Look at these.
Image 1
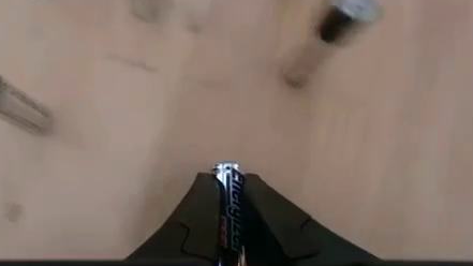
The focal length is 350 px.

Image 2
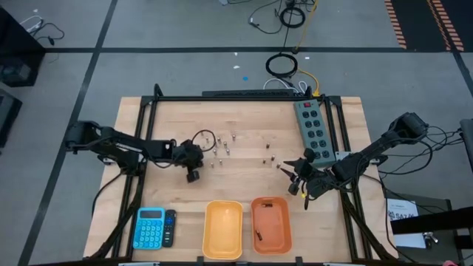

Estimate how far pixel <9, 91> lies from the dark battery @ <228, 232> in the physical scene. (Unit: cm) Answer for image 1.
7.4
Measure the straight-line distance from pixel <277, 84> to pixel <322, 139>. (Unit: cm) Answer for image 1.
2.5
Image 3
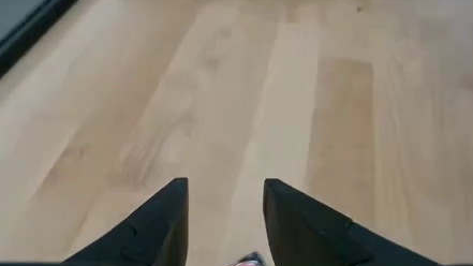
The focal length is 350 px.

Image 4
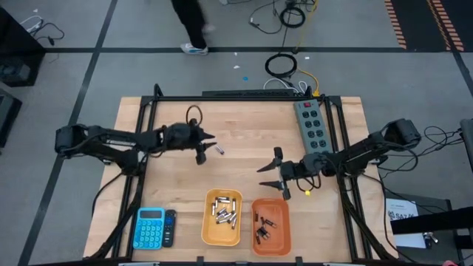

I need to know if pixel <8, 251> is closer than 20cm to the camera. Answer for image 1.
Yes.
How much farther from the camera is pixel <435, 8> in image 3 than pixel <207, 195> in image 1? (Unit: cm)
32.6
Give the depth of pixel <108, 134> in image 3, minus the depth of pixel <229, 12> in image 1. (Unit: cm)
16.1
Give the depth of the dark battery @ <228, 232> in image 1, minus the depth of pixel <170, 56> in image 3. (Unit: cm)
-27.2
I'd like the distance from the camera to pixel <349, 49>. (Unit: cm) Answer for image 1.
13.1
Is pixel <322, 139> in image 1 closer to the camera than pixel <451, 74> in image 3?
Yes.
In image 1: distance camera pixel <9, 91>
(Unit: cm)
9.4
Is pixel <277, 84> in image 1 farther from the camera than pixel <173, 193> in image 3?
Yes.
